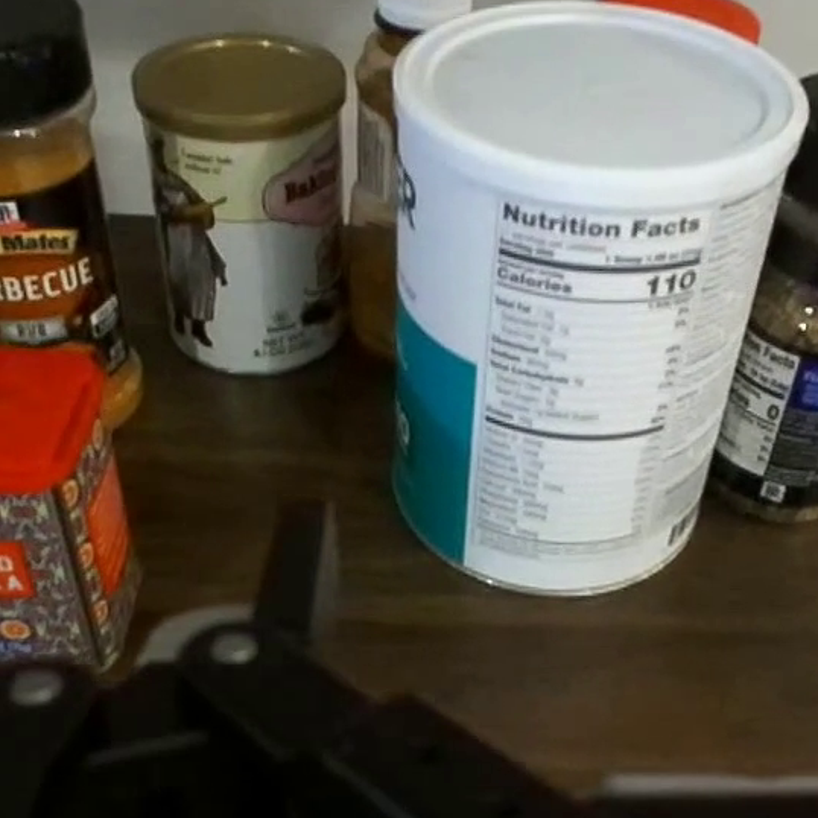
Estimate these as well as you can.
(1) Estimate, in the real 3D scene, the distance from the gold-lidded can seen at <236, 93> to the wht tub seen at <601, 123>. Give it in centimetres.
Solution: They're about 14.3 centimetres apart.
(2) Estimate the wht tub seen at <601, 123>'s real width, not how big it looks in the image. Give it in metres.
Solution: It's about 0.093 metres across.
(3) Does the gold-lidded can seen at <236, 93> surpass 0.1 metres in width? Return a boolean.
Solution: False
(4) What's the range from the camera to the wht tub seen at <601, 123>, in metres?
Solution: Depth: 0.268 metres.
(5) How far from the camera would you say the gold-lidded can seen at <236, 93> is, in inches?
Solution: Approximately 14.1 inches.
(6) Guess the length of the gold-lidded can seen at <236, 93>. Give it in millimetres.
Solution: Roughly 118 millimetres at its longest.
